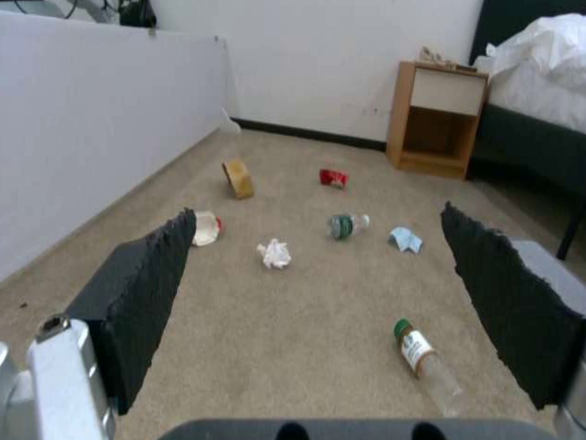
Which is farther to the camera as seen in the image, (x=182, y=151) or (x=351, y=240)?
(x=182, y=151)

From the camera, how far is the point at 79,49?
2.569 ft

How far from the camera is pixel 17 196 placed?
65.8cm

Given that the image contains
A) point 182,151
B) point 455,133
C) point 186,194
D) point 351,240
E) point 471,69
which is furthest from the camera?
point 455,133

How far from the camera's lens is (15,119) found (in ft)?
2.102

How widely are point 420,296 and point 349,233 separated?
0.276 metres

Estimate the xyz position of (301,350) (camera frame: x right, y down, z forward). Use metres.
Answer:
(0.018, 0.204, 0.631)

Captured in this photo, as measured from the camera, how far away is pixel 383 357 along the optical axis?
64.0cm

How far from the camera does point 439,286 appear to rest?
0.862 m

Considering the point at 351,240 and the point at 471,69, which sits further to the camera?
the point at 471,69

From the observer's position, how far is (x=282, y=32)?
1.840m

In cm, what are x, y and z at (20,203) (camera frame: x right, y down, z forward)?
(-59.8, -2.7, 66.7)

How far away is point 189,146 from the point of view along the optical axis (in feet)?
4.917

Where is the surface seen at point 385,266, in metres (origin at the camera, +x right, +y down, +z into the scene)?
(0.284, 0.105, 0.917)

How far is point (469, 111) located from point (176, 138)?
4.907 ft

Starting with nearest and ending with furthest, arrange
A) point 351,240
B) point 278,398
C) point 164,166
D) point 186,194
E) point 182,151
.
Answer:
point 278,398
point 351,240
point 186,194
point 164,166
point 182,151

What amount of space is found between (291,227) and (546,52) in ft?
3.881

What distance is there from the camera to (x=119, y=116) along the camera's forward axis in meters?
0.963

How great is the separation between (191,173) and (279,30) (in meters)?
0.956

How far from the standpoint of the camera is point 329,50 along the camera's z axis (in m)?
1.848

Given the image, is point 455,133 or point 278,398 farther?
point 455,133

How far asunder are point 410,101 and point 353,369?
1337 mm

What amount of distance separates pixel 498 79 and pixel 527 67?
196 millimetres
